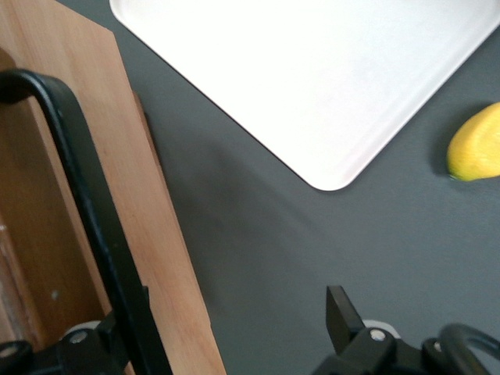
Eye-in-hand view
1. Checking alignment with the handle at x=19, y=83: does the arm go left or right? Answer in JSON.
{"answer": "left"}
